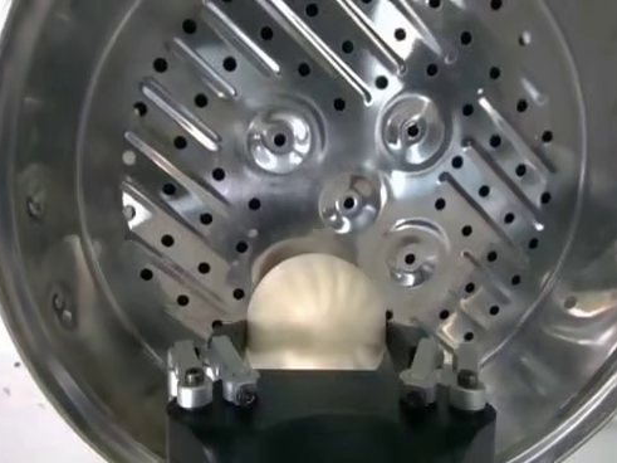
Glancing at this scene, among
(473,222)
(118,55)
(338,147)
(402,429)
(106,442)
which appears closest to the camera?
(402,429)

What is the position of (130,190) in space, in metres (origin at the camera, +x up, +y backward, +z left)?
(0.021, -0.213, 0.094)

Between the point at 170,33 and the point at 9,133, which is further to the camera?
the point at 170,33

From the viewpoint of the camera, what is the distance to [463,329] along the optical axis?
260 millimetres

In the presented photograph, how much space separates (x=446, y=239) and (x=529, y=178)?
0.197ft

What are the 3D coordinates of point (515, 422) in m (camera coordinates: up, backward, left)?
(-0.099, -0.215, -0.108)

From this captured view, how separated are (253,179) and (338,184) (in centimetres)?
4.7

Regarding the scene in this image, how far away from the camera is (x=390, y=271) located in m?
0.243

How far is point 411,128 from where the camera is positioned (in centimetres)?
22.5

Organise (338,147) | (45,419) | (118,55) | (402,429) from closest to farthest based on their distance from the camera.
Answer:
(402,429) → (118,55) → (338,147) → (45,419)

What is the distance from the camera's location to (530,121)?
23.4 cm

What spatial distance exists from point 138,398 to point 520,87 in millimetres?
258

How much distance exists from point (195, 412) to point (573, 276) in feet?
0.748

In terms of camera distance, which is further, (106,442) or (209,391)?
(106,442)

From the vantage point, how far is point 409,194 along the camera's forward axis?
9.21 inches

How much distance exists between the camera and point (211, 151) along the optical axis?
0.214m

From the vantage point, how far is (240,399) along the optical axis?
0.137 metres

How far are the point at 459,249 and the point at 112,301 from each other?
20.1 cm

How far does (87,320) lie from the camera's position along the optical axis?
0.197 metres

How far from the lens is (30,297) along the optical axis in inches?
6.02

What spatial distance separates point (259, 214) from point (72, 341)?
10.8 cm

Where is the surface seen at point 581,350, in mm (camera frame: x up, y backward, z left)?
(-63, -220, -145)

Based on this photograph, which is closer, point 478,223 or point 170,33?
point 170,33
